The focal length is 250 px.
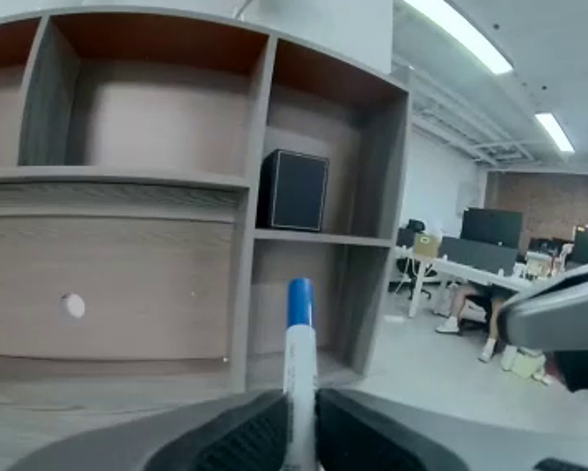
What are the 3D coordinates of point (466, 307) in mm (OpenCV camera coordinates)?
(1866, 736, 2297)

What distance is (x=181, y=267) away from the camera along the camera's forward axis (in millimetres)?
416

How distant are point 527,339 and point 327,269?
0.431 m

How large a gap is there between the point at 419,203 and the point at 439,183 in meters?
0.624

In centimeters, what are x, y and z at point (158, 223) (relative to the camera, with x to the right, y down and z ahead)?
(-22.7, -2.5, 39.3)

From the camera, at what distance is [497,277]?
173.1cm

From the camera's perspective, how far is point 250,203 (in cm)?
31.7

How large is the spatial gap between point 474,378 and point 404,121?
81.29 inches

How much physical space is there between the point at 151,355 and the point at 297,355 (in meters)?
0.435

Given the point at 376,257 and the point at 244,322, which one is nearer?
the point at 244,322

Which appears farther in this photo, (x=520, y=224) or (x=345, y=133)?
(x=520, y=224)

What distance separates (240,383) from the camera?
0.339 meters

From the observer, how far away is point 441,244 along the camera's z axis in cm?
237.5

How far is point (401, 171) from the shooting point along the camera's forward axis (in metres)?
0.414

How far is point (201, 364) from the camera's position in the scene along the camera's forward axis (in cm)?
42.4

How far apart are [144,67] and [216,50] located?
0.131m

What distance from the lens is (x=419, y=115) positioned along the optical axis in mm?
3423

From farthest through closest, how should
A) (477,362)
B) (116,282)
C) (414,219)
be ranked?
(414,219) → (477,362) → (116,282)

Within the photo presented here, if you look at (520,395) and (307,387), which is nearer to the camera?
(307,387)

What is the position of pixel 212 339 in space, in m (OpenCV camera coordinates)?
(-0.161, 0.200, 0.449)

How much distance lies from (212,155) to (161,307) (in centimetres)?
28.4

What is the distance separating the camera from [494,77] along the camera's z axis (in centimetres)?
206.3

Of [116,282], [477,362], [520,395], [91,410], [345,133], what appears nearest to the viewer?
[91,410]
